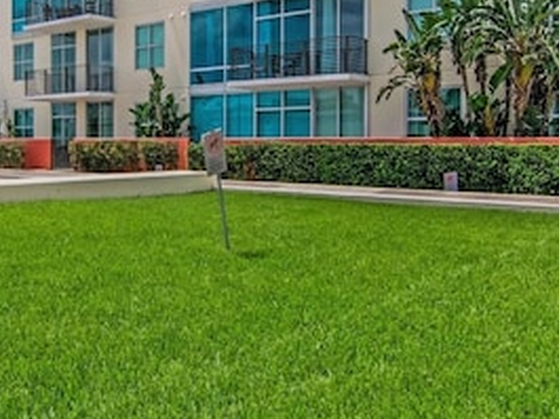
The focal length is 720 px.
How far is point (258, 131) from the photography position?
25222 mm

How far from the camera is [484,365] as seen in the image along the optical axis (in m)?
5.14

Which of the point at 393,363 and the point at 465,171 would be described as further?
the point at 465,171

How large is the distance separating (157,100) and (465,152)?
12.2 metres

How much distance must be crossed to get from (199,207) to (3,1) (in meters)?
24.4

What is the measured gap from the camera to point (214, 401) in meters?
4.32

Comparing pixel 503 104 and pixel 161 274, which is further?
pixel 503 104

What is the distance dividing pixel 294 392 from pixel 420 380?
847 millimetres

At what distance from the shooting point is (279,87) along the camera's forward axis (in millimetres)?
24321

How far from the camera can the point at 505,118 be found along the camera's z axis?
19478 millimetres

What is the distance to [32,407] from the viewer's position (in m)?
4.06

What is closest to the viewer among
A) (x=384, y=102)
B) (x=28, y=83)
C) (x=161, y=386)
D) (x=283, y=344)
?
(x=161, y=386)

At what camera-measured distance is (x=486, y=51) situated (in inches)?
727

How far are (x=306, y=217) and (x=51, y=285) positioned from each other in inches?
253

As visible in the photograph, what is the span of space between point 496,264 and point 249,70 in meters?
17.3

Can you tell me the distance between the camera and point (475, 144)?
18.2 meters

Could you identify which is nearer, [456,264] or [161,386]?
[161,386]

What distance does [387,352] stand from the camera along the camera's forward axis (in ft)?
17.5

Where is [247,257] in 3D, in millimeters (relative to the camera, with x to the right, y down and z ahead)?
(-409, 572, 8815)

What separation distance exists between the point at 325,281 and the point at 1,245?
4381 mm

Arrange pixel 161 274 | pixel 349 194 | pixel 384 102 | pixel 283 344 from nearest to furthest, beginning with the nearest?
pixel 283 344 → pixel 161 274 → pixel 349 194 → pixel 384 102

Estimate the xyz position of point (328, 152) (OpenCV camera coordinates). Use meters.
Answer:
(1.28, -1.62, 20.41)

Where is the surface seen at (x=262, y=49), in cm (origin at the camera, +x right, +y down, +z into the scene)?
(-62, -558, 2482)
